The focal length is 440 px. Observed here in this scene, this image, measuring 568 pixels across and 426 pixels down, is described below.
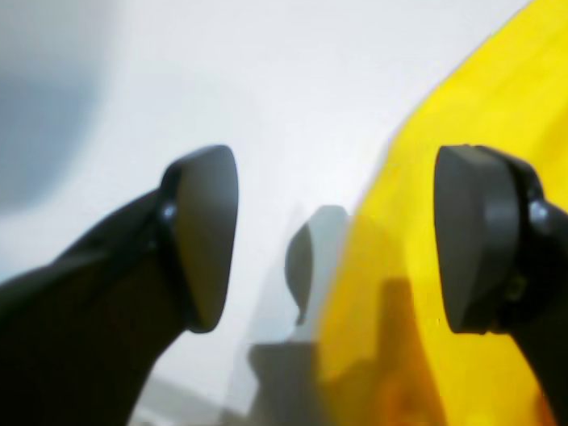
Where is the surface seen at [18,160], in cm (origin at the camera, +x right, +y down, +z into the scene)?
(-8.9, -1.8, 16.3)

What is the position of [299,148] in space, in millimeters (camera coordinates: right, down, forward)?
(7, -25, 168)

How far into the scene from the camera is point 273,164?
0.167 metres

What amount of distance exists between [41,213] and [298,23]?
115 mm

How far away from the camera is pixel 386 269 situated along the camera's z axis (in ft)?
0.541

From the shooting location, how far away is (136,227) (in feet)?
0.272

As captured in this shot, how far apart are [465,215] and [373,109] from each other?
0.312ft

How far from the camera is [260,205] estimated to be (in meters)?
0.167

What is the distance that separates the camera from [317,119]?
0.169 meters

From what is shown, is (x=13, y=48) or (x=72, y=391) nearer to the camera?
(x=72, y=391)

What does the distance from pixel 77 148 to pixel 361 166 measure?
102mm

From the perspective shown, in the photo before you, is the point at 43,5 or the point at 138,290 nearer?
the point at 138,290

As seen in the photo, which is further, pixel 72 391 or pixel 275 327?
pixel 275 327

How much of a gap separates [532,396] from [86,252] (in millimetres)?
171

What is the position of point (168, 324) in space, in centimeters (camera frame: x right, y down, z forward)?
(-2.2, 2.2, 9.2)

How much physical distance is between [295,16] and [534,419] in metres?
0.185

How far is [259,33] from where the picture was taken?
0.169 metres

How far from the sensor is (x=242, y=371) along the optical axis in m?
0.165

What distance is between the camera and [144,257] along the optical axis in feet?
0.267

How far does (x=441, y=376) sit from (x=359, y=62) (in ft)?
0.413

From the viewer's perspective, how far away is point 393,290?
0.539ft
